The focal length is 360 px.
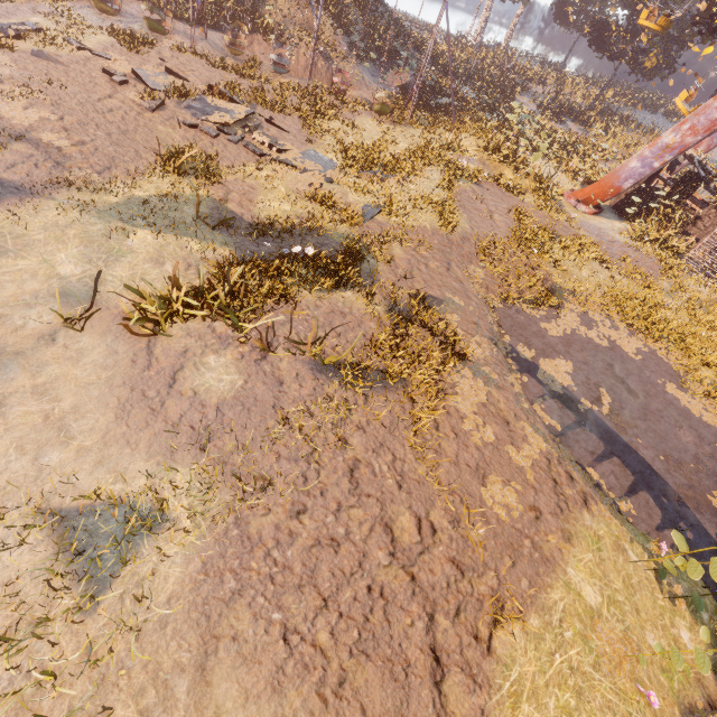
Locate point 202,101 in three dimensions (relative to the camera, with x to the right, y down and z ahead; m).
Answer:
(-6.21, -10.21, 14.24)

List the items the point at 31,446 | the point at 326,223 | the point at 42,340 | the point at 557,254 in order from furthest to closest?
the point at 557,254
the point at 326,223
the point at 42,340
the point at 31,446

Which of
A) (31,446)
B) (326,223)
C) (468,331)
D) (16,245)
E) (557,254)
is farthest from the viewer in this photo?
(557,254)

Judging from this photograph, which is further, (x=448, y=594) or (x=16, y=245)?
(x=16, y=245)

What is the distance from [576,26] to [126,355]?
5702cm

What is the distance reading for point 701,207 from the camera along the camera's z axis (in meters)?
19.9

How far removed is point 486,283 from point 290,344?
314 inches

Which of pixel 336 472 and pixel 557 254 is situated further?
pixel 557 254

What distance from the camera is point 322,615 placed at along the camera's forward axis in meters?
4.76

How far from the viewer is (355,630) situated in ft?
15.5

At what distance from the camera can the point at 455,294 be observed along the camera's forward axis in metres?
10.6

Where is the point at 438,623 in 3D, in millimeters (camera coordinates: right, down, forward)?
(1127, 3727, 5043)

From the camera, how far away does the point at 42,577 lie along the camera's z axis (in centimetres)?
416

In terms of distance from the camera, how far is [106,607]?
417cm

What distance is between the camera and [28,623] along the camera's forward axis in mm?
3896

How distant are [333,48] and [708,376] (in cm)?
2790

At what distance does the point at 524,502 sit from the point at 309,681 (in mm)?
4617

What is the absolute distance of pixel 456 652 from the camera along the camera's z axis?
4887 millimetres

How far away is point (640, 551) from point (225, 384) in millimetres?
8755

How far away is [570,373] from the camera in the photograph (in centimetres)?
1069

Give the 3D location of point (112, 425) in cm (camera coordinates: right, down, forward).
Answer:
(-374, 101, 546)

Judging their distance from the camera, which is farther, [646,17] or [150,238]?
[646,17]

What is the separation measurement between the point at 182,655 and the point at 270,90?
71.9ft
